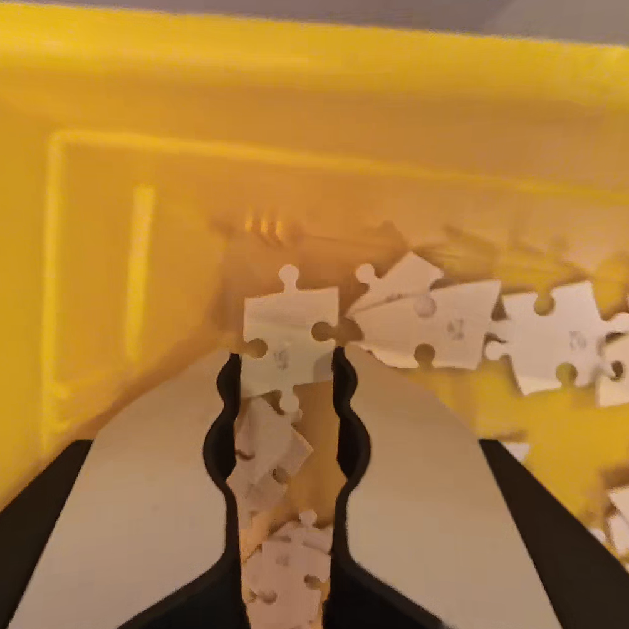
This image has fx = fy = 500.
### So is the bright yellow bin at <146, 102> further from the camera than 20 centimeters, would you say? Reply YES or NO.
NO

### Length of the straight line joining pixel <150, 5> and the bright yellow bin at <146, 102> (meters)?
0.112 meters

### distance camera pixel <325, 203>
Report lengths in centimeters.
10.8 centimeters

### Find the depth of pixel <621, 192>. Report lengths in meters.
0.083 meters

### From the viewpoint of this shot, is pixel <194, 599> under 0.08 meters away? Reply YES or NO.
YES

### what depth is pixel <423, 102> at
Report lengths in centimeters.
5.8 centimeters

